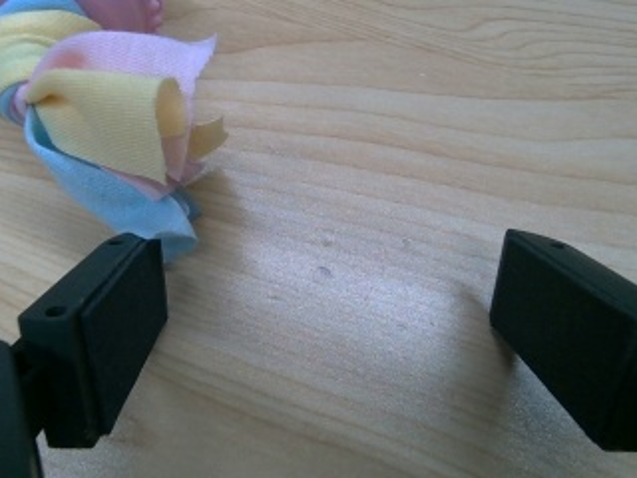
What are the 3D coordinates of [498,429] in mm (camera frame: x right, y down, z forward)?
(38, 40, 94)

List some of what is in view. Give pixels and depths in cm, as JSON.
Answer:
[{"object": "pastel cloth knot toy", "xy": [106, 110], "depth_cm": 7.5}]

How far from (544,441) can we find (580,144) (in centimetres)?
8.6

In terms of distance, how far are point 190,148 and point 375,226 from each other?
0.05m

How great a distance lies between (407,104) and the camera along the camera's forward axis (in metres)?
0.14

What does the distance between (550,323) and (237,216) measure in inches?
2.94

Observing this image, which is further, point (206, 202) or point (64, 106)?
point (206, 202)

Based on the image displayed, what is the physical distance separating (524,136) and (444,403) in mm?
83

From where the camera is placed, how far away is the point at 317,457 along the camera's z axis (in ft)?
0.29

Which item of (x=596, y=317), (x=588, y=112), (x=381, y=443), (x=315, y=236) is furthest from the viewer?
(x=588, y=112)

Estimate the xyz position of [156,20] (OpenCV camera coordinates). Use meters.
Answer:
(-0.045, -0.060, 0.116)

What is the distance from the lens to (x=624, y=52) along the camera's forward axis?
0.497ft

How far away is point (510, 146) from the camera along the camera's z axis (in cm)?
13.0

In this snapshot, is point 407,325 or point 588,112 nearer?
point 407,325

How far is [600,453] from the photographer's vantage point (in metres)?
0.09

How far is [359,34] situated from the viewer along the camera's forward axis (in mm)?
150

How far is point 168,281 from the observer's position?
0.343 ft

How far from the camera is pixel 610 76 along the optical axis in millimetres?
146
